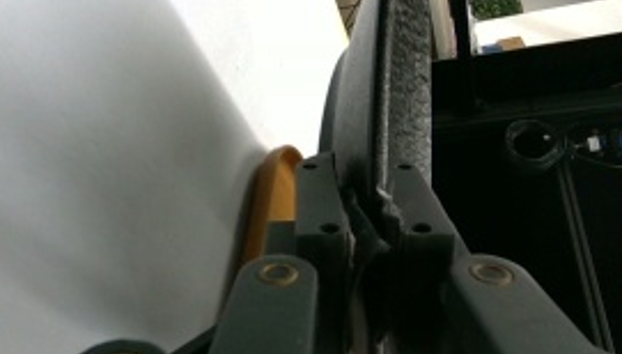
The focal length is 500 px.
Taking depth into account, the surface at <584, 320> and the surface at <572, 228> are 0.22 meters apart.
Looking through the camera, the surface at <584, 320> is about 1.19 meters away.
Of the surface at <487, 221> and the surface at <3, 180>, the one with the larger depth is the surface at <487, 221>.
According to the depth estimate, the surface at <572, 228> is 1.23 meters from the camera.
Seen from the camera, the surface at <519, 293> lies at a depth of 0.07 meters.
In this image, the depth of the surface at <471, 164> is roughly 1.31 meters.
